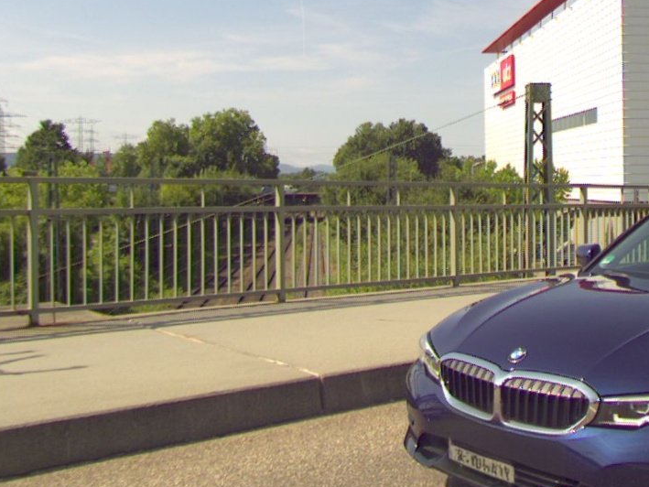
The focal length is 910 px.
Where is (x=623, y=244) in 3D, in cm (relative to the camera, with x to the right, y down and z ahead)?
(181, 1, 539)

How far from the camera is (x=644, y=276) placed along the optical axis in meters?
4.53

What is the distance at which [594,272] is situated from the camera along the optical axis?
4.87 metres

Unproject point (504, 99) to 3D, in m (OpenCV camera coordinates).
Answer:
(3.05, -2.32, 14.90)

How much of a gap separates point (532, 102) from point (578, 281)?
10.8 m

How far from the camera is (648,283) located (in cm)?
432

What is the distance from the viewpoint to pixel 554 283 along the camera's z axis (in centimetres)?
480

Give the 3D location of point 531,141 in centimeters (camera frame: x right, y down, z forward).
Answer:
(347, -163, 1484)

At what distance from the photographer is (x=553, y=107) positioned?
582 inches

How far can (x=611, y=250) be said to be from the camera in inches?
215

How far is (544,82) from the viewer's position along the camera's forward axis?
48.3 feet

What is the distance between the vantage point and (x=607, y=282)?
452cm

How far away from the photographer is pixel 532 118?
48.5ft
